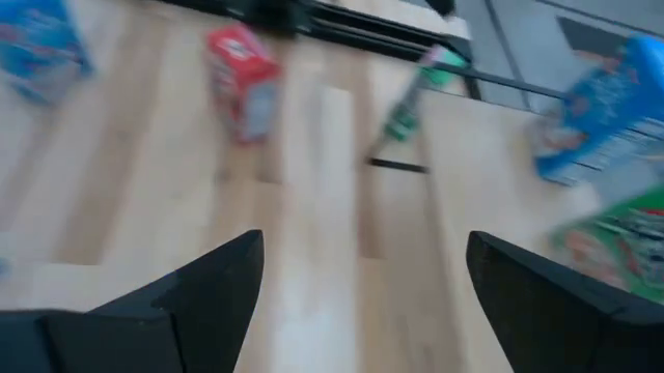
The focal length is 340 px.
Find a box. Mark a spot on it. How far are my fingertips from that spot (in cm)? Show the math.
Where the fingertips would meet: at (368, 245), depth: about 10.9 cm
Box: at (243, 67), depth: about 33.3 cm
Ahead = object depth - fingertip depth = 33.3 - 10.9 = 22.4 cm
Right of the fingertips: about -10.3 cm
Down from the fingertips: about -13.9 cm
Distance = sqrt(ahead^2 + right^2 + down^2) = sqrt(22.4^2 + (-10.3)^2 + (-13.9)^2) = 28.3 cm
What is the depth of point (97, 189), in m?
0.36
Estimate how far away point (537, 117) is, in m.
0.37
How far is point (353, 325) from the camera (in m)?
0.37
